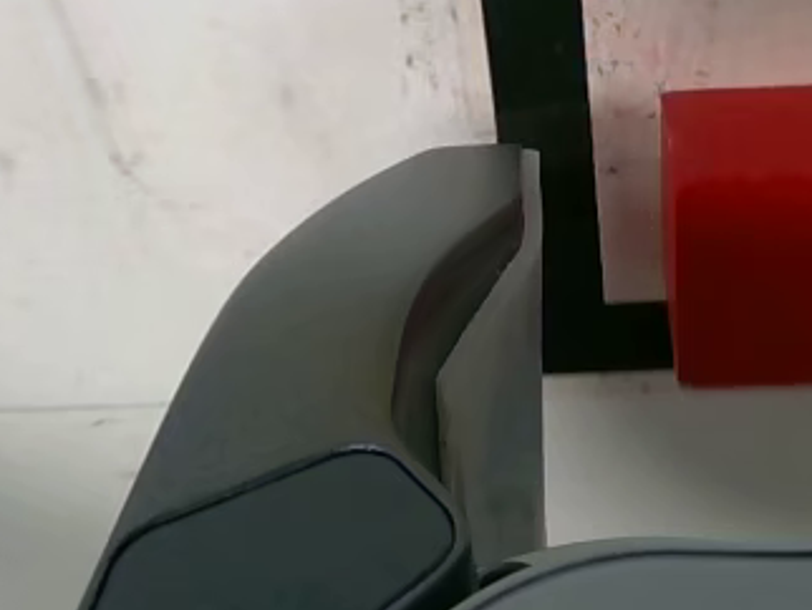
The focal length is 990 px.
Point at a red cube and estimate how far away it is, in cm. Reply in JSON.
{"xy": [800, 190], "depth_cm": 15.0}
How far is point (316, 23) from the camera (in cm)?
18.5
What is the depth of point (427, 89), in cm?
19.0
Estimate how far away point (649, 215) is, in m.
0.20
